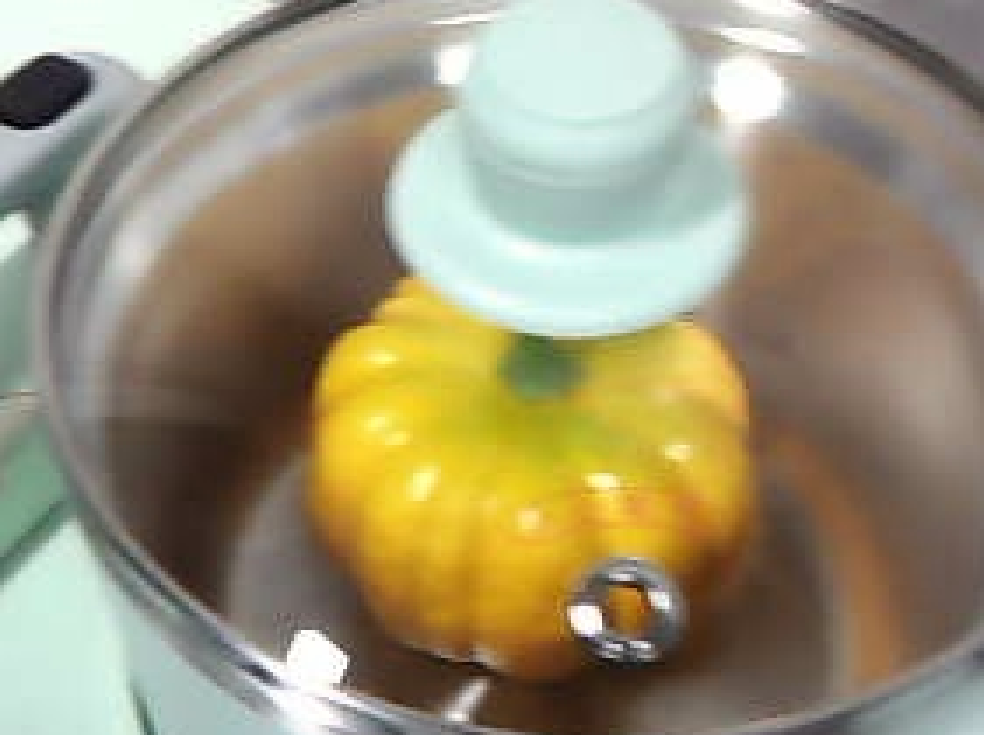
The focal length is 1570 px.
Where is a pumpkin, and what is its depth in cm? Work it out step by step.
Pixel: (495, 460)
Edges: (312, 453), (751, 522)
Apparent size = √((751 - 312)² + (522 - 453)²) = 444 px
Actual size ≈ 7.6 cm
Depth = focal length × actual size / apparent size = 1570 × 7.6 / 444 = 26.9 cm
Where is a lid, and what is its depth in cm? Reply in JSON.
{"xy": [642, 400], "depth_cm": 27.0}
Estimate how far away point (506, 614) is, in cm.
26.5
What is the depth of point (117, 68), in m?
0.31
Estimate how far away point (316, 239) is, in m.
0.29
